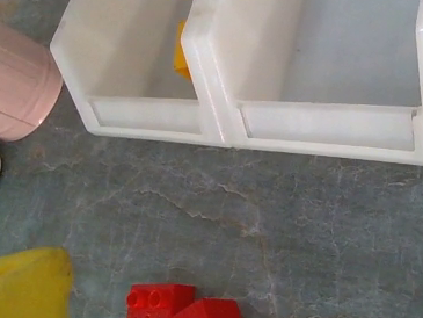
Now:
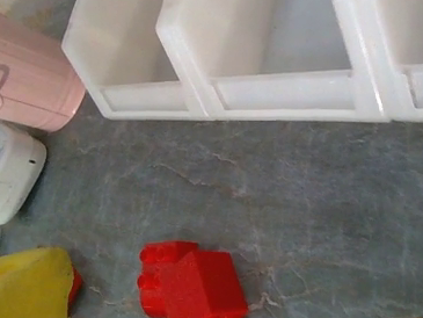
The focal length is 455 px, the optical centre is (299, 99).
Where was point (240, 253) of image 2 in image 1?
[250, 302]
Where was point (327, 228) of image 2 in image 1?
[360, 279]
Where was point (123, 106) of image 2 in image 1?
[114, 121]
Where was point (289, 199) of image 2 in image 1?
[312, 243]
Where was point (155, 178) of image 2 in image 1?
[143, 206]
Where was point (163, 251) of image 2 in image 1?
[159, 296]
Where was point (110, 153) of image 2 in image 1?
[85, 173]
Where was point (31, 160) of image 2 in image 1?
out of view
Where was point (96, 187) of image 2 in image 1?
[65, 210]
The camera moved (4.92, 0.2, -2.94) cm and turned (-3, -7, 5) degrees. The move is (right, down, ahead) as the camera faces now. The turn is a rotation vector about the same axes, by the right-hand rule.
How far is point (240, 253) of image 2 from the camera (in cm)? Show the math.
Match in image 1: (250, 302)
Lens distortion: small
Without the rotation = (250, 302) rotated by (3, 7, -5) degrees = (323, 274)
Parallax in x = 323 - 240 = 83 px
Pixels from centre = 323 - 299 = 24 px
Depth = (focal length * move right - pixels from centre * move ahead) / parallax = (455 * 4.92 - 24 * (-2.94)) / 83 = (2238.6 - (-70.56)) / 83 = 2309.16 / 83 = 27.8 cm
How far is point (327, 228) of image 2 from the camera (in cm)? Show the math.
Match in image 1: (360, 279)
Lens distortion: small
Without the rotation = (360, 279) rotated by (3, 7, -5) degrees = (431, 248)
Parallax in x = 431 - 327 = 104 px
Pixels from centre = 431 - 299 = 132 px
Depth = (focal length * move right - pixels from centre * move ahead) / parallax = (455 * 4.92 - 132 * (-2.94)) / 104 = (2238.6 - (-388.08)) / 104 = 2626.68 / 104 = 25.3 cm
